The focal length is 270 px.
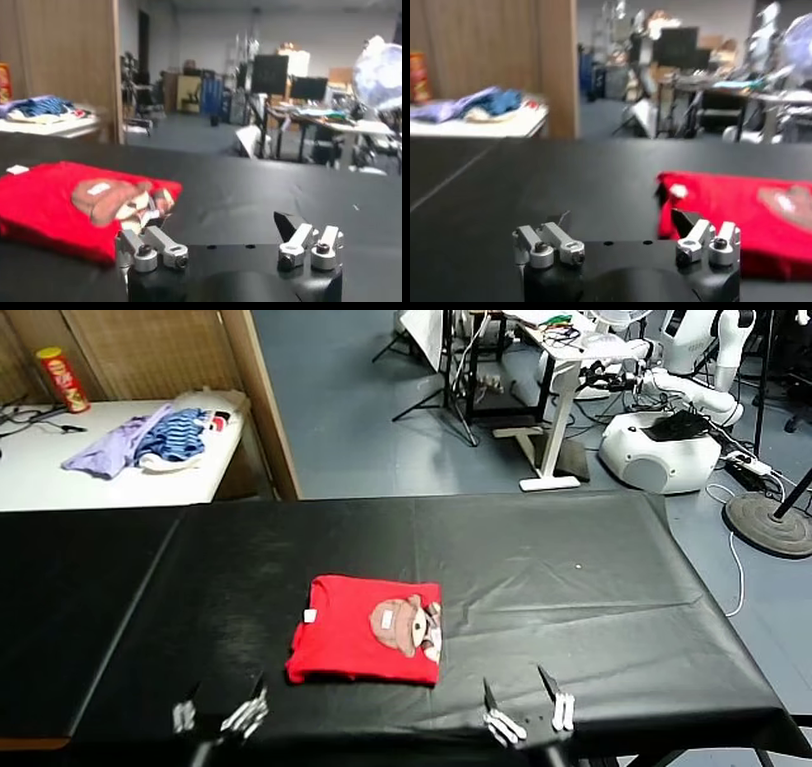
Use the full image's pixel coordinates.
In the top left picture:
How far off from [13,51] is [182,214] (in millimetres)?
1644

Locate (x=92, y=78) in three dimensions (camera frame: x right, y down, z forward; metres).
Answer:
(-0.631, -0.416, 1.606)

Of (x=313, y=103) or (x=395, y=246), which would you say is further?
(x=313, y=103)

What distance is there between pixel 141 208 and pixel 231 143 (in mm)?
4093

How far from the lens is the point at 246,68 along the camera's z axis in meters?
3.019

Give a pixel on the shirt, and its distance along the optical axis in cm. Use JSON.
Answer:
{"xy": [34, 201], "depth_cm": 35.5}

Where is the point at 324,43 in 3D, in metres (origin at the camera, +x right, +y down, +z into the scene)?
(3.007, -2.595, 6.463)

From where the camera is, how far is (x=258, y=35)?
6.758 m

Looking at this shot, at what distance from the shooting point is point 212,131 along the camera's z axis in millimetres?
5270

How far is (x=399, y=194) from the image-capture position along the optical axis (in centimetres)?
55.0

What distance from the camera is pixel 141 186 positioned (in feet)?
1.427

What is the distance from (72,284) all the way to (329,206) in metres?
0.412

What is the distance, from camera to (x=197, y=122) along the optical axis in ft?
20.572

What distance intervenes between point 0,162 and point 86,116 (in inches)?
26.96

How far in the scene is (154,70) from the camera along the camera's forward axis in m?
7.348

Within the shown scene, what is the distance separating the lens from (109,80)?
1.608 metres

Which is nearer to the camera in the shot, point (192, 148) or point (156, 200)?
point (156, 200)

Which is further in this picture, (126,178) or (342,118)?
(342,118)
